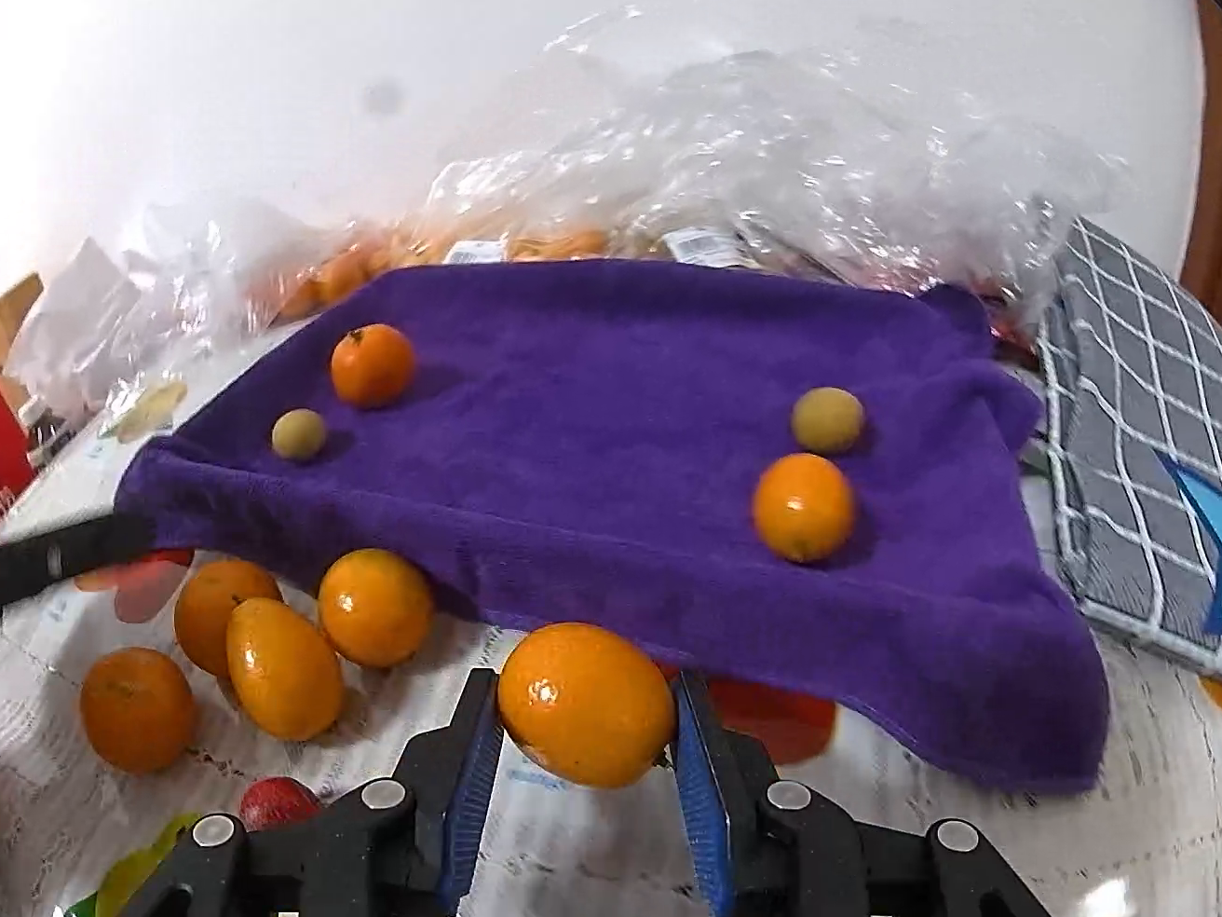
Input: If the small yellow-green fruit at pixel (825, 417) started tipping sideways toward the orange at pixel (587, 706), which side of the small yellow-green fruit at pixel (825, 417), left or right as the camera sees it, would need a brace?
Output: left
Input: If the two vertical halves of the frame changed places, would the small yellow-green fruit at pixel (825, 417) be found to the right of the centre line?
Output: no
Input: If the camera fired its flash, would the orange at pixel (587, 706) catch more of that light than the small yellow-green fruit at pixel (825, 417)?
Output: yes
Input: Compared with the orange at pixel (587, 706), does the small yellow-green fruit at pixel (825, 417) need the focus ring turned more toward minimum focus?
Output: no
